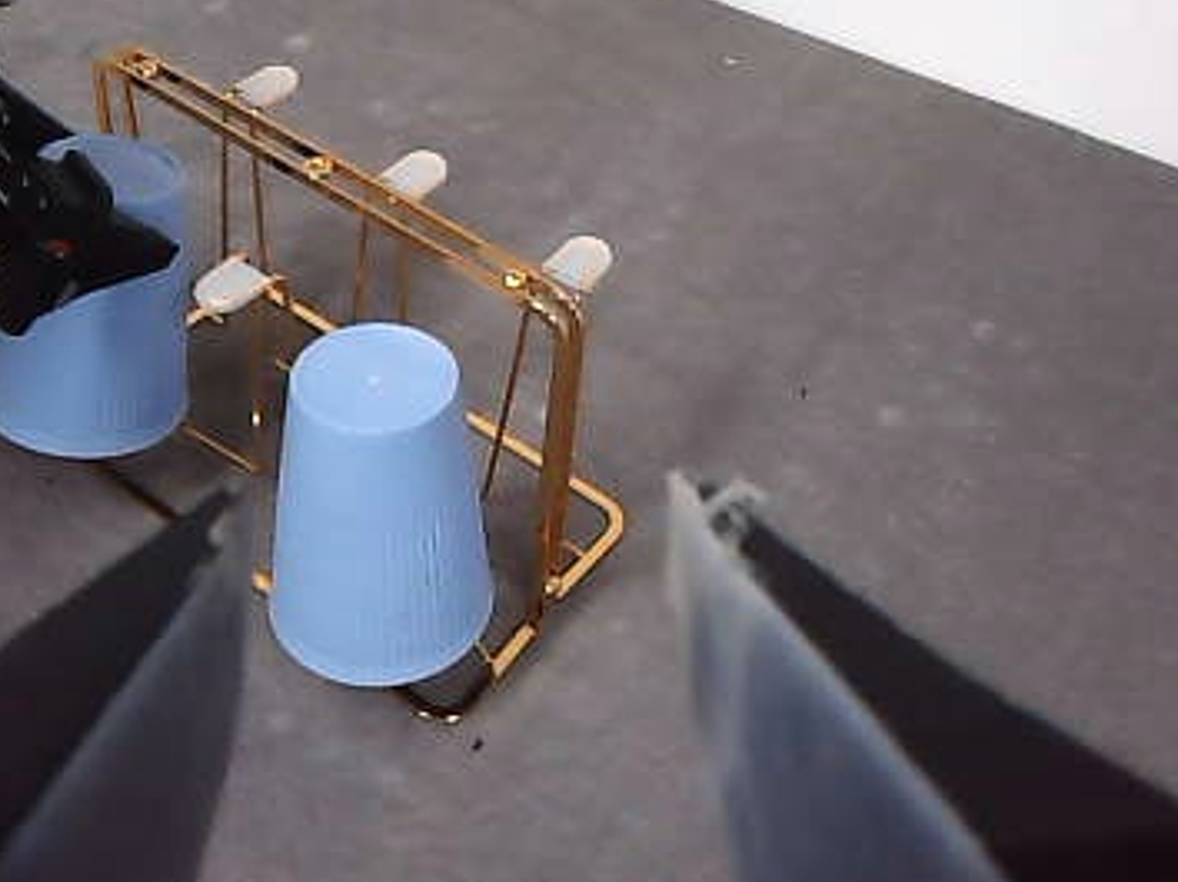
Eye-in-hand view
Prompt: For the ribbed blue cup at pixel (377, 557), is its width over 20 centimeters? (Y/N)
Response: N

